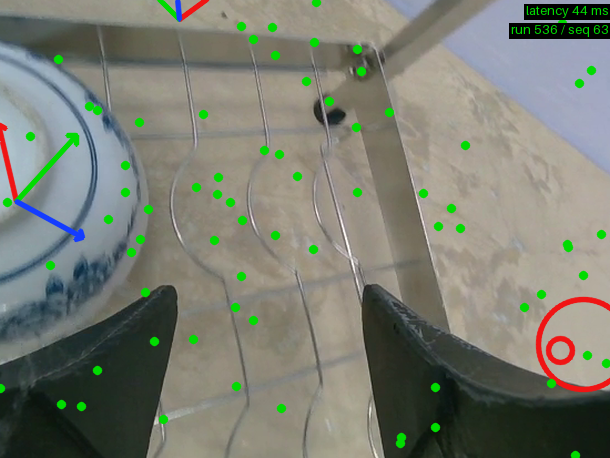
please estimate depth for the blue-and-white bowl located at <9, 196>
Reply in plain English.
5 inches, roughly.
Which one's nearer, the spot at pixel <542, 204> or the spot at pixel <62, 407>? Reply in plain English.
Going with the spot at pixel <62, 407>.
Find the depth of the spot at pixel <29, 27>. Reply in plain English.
6 inches, roughly.
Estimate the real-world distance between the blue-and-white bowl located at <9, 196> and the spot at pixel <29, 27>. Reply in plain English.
I'd say 3 inches.
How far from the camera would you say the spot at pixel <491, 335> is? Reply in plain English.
I'd say 13 inches.
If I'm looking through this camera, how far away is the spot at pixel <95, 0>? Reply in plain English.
That's 10 inches.
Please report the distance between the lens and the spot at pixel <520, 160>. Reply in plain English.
Depth: 16 inches.
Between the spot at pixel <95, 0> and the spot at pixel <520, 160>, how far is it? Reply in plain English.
roughly 14 inches
